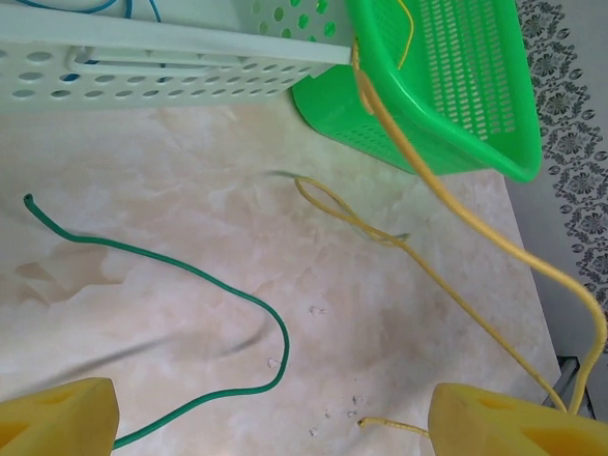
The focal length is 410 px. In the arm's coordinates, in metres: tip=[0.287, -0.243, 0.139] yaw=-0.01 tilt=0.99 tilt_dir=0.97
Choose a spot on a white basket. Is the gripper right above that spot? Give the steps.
White basket: pixel (216, 52)
Going straight down, the gripper lands at: (94, 390)
Gap right in the image ≈ 0.003 m
Gap up in the image ≈ 0.131 m
Image right, in the arm's axes = (cos(yaw), sin(yaw)) = (cos(-0.01), sin(-0.01)) = (1.000, -0.010)
Image up, in the arm's axes = (-sin(yaw), cos(yaw)) = (0.010, 1.000)
Move = gap right × image right + gap up × image up = 0.003 × (1.000, -0.010) + 0.131 × (0.010, 1.000) = (0.004, 0.131) m
Target = tip + move = (0.287, -0.243) + (0.004, 0.131) = (0.291, -0.112) m
Length of the move = √(0.004² + 0.131²) = 0.131 m
Lined up (within 0.02 m)? 0.131 ≥ 0.02, so no
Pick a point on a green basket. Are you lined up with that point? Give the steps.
Green basket: pixel (460, 101)
Going straight down, the gripper lands at: (94, 390)
Gap right in the image ≈ 0.311 m
Gap up in the image ≈ 0.284 m
Image right, in the arm's axes = (cos(yaw), sin(yaw)) = (cos(-0.01), sin(-0.01)) = (1.000, -0.010)
Image up, in the arm's axes = (-sin(yaw), cos(yaw)) = (0.010, 1.000)
Move = gap right × image right + gap up × image up = 0.311 × (1.000, -0.010) + 0.284 × (0.010, 1.000) = (0.314, 0.281) m
Target = tip + move = (0.287, -0.243) + (0.314, 0.281) = (0.601, 0.038) m
Length of the move = √(0.314² + 0.281²) = 0.421 m
Lined up (within 0.02 m)? 0.421 ≥ 0.02, so no
